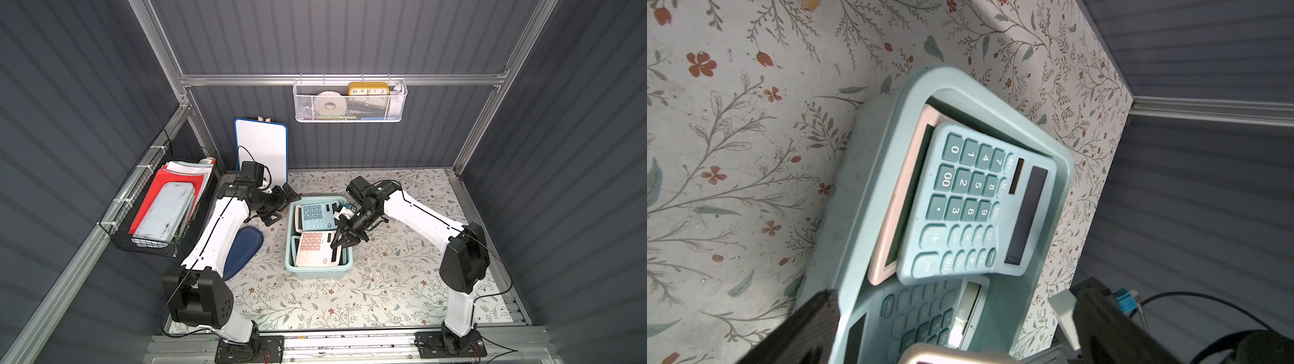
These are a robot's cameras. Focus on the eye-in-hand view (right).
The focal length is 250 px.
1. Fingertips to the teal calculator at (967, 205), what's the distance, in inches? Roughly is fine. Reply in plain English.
The teal calculator at (967, 205) is 4 inches away.
